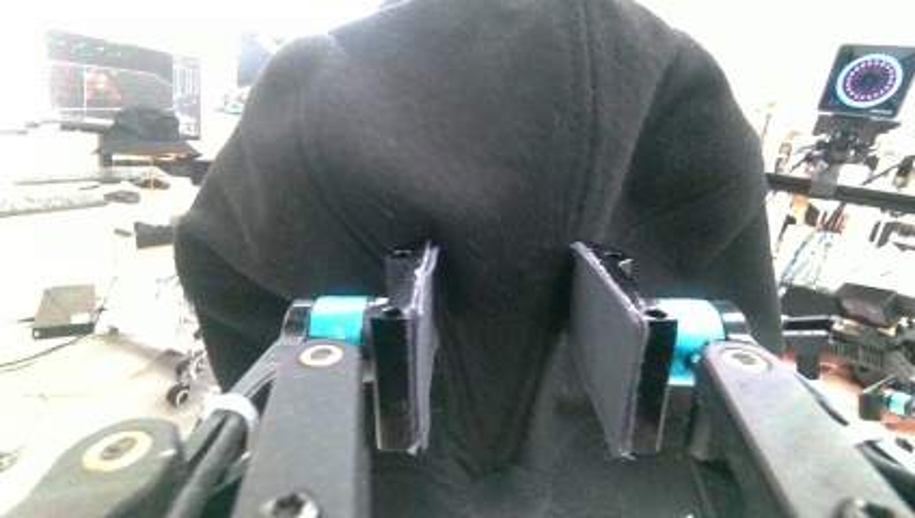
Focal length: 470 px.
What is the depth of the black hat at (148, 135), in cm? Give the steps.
Real span ≈ 14.4 cm
Edge pixels: (148, 153), (150, 105)
Span in pixels = √((150 − 148)² + (153 − 105)²) = 48 px
Distance from the camera = focal length × real span ÷ span in pixels = 470 × 14.4 ÷ 48 = 141.0 cm
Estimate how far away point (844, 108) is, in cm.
89.9
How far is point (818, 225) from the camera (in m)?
2.749
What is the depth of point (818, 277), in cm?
261.1
